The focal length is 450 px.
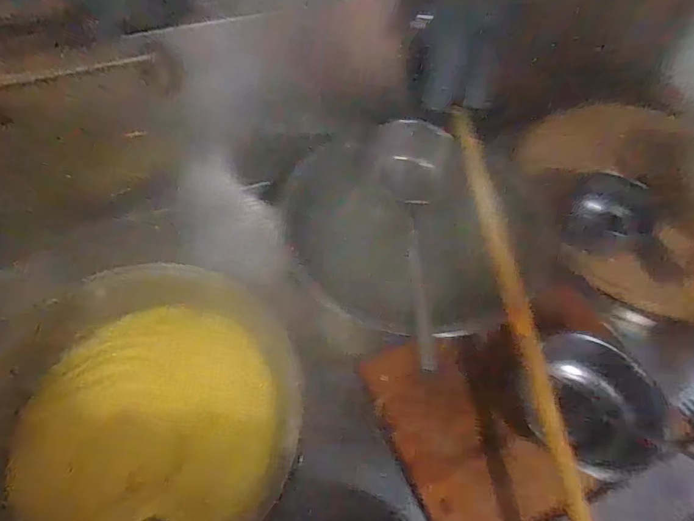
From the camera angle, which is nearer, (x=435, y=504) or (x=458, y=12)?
(x=435, y=504)

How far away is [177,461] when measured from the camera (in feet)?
2.34

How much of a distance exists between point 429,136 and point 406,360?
1.462 feet

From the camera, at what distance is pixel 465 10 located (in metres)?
0.81

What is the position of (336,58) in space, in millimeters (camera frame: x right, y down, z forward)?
(-20, -393, 873)

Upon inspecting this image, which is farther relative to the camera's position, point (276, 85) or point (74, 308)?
point (276, 85)

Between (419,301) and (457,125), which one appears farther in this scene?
(457,125)

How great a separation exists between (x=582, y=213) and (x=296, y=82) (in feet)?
2.00

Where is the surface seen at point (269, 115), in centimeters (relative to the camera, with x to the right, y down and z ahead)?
(-15.6, -29.3, 90.3)

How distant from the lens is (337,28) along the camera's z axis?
846 millimetres

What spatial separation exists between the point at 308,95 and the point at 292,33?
0.377ft

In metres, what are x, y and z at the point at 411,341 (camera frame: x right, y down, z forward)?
(0.110, 0.137, 0.759)

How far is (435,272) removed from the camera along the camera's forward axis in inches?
31.79

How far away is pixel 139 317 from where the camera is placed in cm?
81.2

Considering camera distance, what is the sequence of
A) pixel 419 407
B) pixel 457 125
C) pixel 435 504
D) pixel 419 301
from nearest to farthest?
pixel 435 504, pixel 419 407, pixel 419 301, pixel 457 125

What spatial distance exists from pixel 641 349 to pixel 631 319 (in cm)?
6.1

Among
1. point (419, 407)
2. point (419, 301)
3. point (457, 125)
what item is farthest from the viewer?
point (457, 125)

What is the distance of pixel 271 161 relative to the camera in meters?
0.88

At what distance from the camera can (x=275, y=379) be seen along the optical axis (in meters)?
0.77

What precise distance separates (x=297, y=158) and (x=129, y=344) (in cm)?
45.9

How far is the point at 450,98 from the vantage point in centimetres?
87.4

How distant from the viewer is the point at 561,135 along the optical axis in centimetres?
88.5

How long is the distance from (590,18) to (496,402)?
68.5 cm
